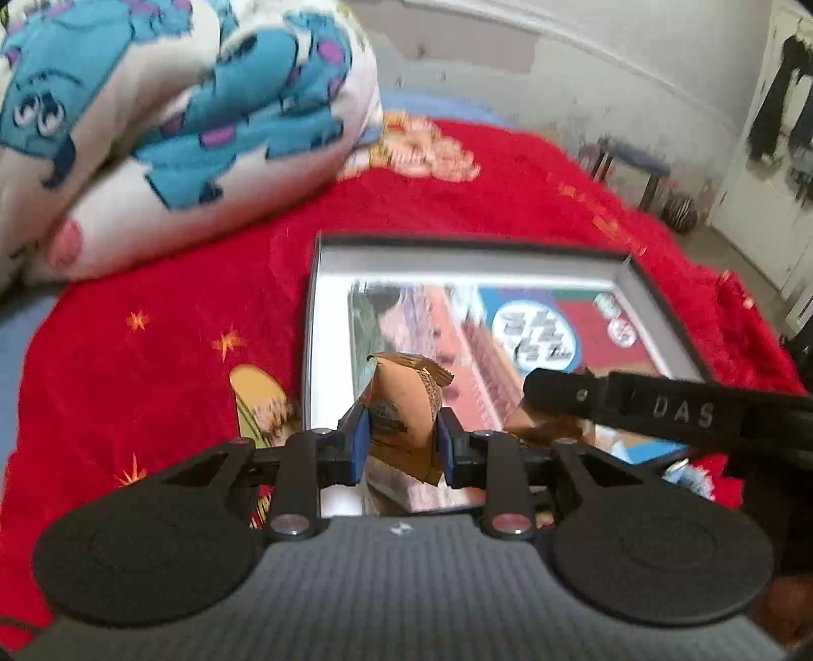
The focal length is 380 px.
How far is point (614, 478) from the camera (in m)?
0.074
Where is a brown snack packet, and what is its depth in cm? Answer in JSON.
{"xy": [402, 393], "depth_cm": 14.8}
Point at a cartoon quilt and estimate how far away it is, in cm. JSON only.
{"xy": [156, 127], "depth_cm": 27.7}
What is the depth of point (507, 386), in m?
0.259
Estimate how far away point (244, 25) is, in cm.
31.1
